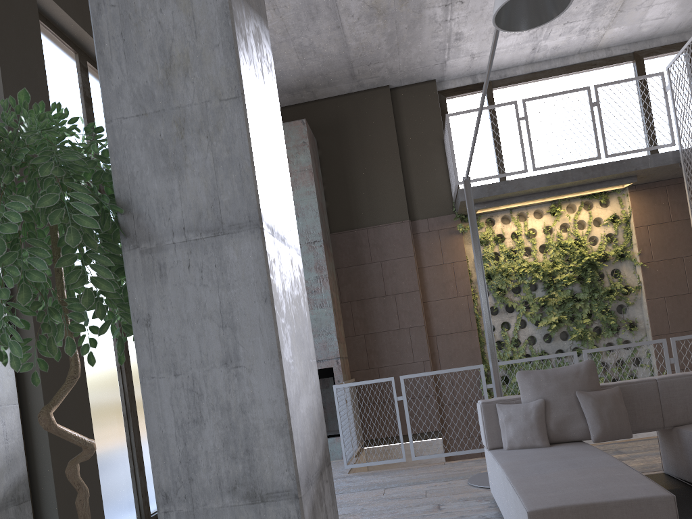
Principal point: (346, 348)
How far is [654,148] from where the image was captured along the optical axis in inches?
289

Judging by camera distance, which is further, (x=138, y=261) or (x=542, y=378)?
(x=542, y=378)

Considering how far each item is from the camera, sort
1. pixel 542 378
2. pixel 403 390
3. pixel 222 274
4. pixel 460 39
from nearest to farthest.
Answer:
pixel 222 274, pixel 542 378, pixel 403 390, pixel 460 39

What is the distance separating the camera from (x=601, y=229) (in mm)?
8369

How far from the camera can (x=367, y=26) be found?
22.9 ft

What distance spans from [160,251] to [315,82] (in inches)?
290

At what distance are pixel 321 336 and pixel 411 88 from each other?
12.9 ft

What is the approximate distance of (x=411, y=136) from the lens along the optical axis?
8615 millimetres

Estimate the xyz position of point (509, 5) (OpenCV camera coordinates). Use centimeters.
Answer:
(90, -189, 326)

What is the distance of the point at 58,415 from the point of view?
150 inches

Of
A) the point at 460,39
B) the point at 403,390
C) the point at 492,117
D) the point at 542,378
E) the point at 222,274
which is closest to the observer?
the point at 222,274

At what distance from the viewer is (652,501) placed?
2668mm

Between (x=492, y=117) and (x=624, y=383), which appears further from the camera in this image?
(x=492, y=117)

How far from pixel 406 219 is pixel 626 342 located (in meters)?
3.62

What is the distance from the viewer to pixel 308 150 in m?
7.86

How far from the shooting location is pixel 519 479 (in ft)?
10.8

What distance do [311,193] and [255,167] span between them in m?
6.44

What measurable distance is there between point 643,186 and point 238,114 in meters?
8.02

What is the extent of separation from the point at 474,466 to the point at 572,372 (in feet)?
7.09

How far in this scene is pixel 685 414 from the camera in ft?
13.7

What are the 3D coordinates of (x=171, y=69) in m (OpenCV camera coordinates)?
(-0.48, -0.77, 1.63)

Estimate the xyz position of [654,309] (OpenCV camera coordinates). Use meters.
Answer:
(4.21, -0.54, 8.09)

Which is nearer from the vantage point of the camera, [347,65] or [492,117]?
[347,65]
